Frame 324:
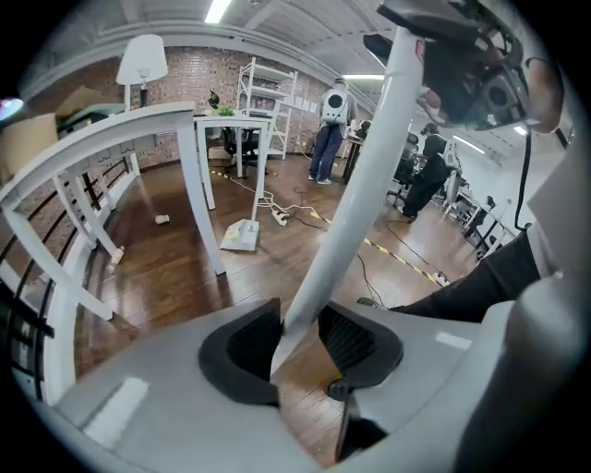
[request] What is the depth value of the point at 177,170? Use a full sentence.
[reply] The scene depth at the point at 177,170 is 1902 millimeters.
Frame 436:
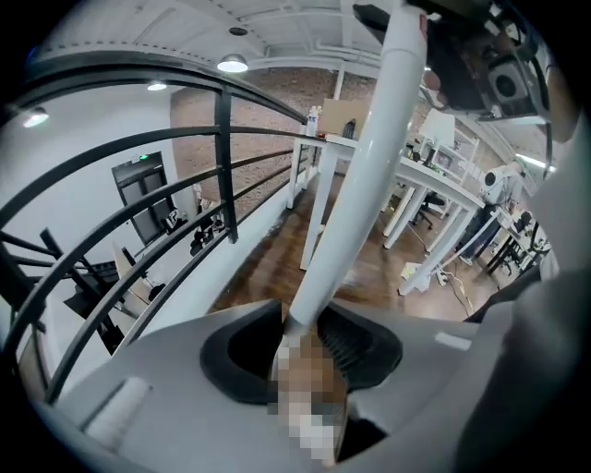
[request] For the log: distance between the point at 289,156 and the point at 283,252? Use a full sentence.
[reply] The vector from the point at 289,156 to the point at 283,252 has a length of 3097 millimeters.
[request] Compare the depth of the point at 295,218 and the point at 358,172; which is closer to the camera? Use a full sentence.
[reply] For the point at 295,218 versus the point at 358,172, closer to the camera is the point at 358,172.
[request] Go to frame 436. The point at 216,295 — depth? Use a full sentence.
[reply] From where the picture was taken, the point at 216,295 is about 679 millimeters away.
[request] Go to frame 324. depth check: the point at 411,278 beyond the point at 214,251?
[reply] yes
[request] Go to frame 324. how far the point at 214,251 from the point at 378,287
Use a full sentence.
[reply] A straight line from the point at 214,251 to the point at 378,287 would be 994 millimeters long.
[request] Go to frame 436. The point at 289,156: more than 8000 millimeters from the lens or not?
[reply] no
